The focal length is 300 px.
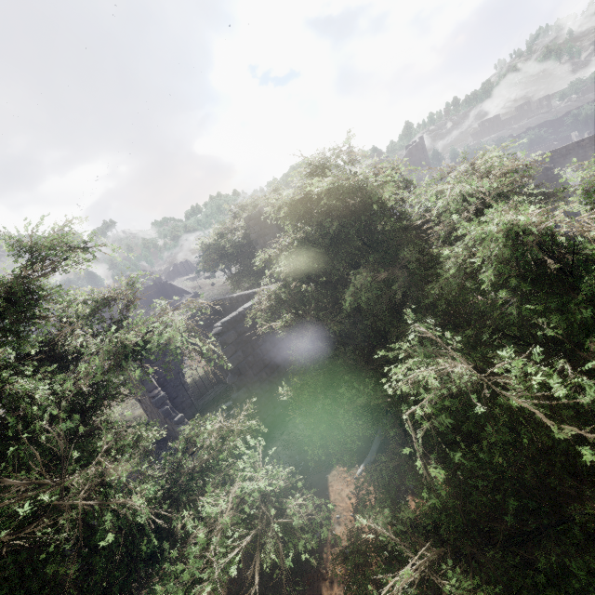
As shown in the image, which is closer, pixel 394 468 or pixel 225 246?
pixel 394 468

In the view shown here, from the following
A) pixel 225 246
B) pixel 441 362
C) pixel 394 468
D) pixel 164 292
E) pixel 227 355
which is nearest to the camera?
pixel 441 362

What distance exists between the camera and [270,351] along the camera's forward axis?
12.1 metres

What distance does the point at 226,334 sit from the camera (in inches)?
420

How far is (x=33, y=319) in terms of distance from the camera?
4.31 metres

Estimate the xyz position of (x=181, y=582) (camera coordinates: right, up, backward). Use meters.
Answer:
(-1.06, -2.62, -2.73)

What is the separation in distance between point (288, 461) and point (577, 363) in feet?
30.5

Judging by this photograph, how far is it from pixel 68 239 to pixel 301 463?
8.82m

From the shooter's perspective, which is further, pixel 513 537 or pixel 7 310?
pixel 7 310

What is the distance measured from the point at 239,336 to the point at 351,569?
7.88 meters

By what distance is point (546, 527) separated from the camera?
2480 millimetres

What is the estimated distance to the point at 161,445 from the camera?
43.3ft

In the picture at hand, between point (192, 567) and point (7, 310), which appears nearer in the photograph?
point (192, 567)

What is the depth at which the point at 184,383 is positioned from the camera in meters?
14.9

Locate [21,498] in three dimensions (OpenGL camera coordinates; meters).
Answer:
(-2.47, -1.80, -2.66)

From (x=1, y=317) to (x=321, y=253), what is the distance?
529 cm

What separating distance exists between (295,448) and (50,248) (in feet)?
30.0

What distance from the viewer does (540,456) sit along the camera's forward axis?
3352 mm

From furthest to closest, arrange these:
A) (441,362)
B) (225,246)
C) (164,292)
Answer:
(164,292)
(225,246)
(441,362)

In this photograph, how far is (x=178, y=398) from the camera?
14664 millimetres

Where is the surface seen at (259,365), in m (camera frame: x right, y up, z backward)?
(-1.47, -2.66, -11.59)

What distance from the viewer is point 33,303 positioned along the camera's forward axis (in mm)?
4172

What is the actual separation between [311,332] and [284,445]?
6486mm
